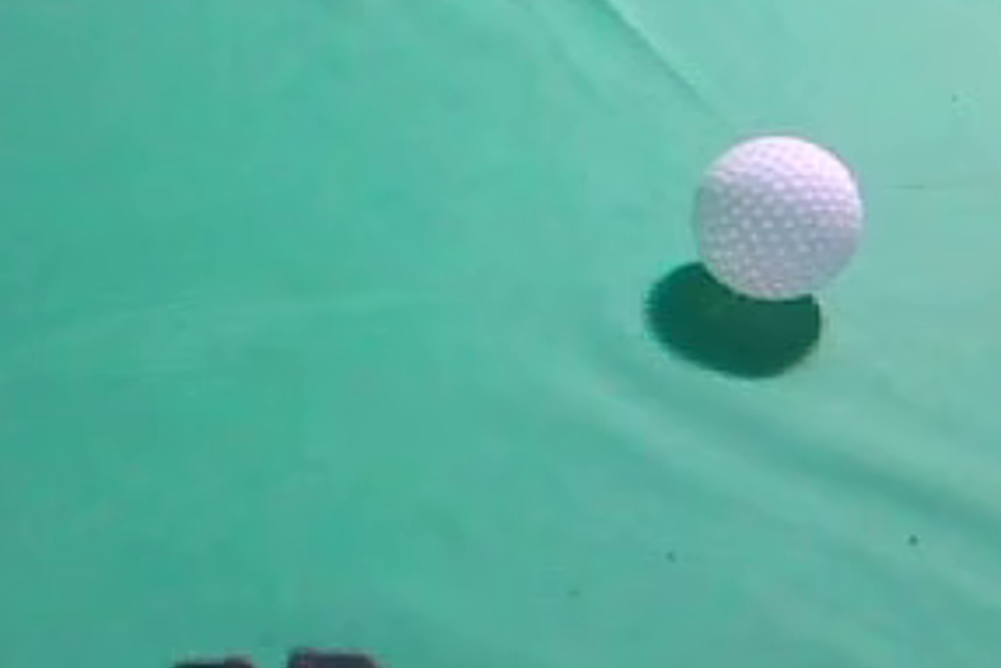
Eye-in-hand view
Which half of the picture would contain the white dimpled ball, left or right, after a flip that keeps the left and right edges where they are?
right
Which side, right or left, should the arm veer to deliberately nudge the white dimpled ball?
right
